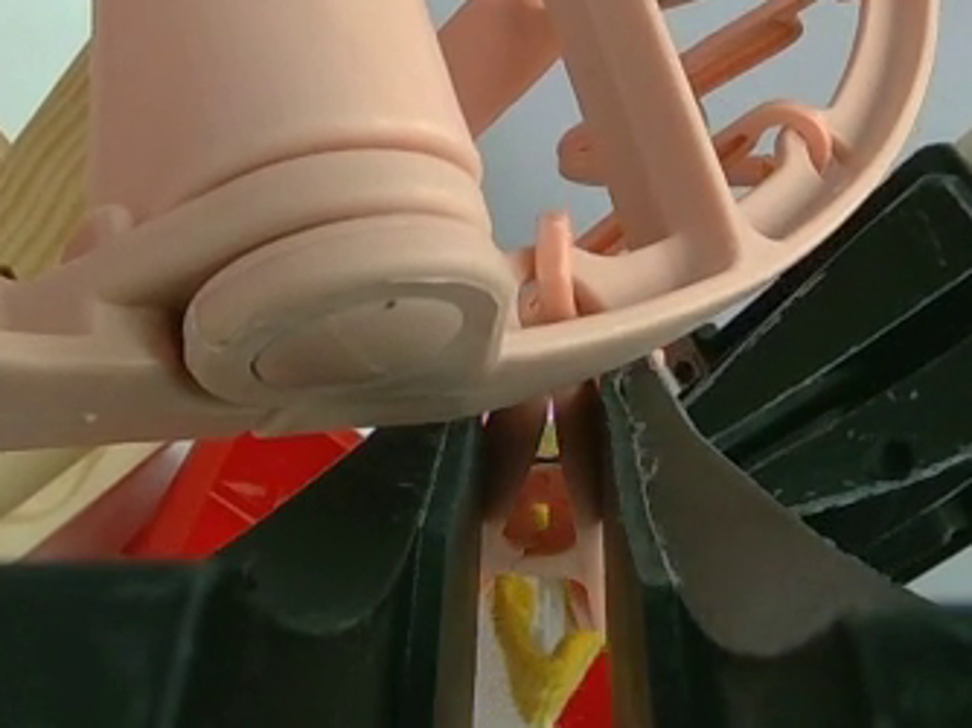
the hub at [353, 327] side relative to gripper (left/right):
left
lens-to-peg at [534, 432] distance:
13 centimetres
